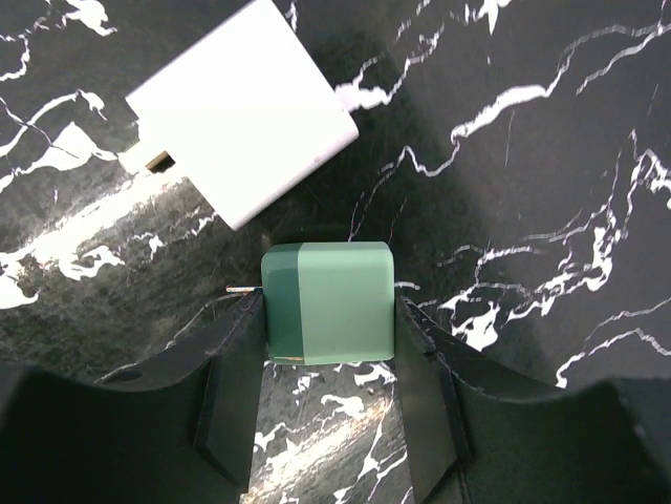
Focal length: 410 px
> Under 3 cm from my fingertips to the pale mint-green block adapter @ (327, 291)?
yes
